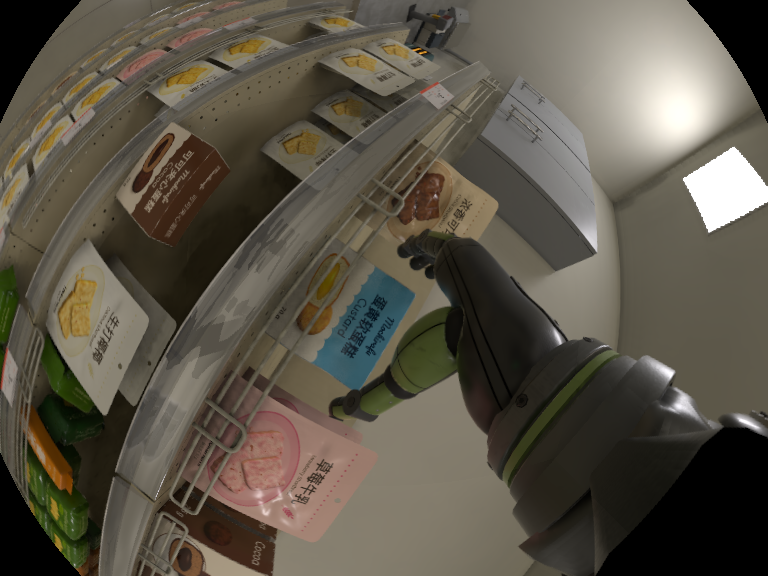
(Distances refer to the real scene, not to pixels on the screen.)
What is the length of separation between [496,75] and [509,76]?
100 millimetres

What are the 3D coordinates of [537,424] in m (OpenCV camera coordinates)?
(0.039, 0.035, 0.049)

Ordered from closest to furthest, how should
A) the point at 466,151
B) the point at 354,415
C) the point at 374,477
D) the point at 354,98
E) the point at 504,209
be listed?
the point at 354,415 → the point at 354,98 → the point at 374,477 → the point at 466,151 → the point at 504,209

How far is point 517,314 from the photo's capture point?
0.250 feet

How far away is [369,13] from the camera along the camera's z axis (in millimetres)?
507

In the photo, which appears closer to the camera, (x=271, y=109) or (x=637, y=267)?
(x=271, y=109)

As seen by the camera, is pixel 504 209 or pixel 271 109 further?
pixel 504 209

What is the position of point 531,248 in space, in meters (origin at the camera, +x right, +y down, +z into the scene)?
(0.580, -0.155, 0.865)

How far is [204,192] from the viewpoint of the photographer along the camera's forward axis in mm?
199

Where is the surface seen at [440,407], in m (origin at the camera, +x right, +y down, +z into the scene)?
(0.149, 0.315, 0.602)

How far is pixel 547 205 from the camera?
26.89 inches

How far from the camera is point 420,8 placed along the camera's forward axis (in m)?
0.65

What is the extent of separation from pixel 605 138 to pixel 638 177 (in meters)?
0.44

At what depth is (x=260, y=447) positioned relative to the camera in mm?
152

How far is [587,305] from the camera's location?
91.8 centimetres

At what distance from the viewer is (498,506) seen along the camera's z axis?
21.98 inches

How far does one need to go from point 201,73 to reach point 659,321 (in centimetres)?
189.7

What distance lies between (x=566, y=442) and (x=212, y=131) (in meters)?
0.41

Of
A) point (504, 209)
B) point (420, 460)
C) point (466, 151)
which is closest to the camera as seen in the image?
point (420, 460)

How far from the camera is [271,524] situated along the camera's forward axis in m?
0.14

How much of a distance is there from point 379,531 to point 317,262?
72.7 cm

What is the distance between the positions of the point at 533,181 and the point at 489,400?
818 mm

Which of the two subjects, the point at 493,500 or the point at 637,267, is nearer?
the point at 493,500
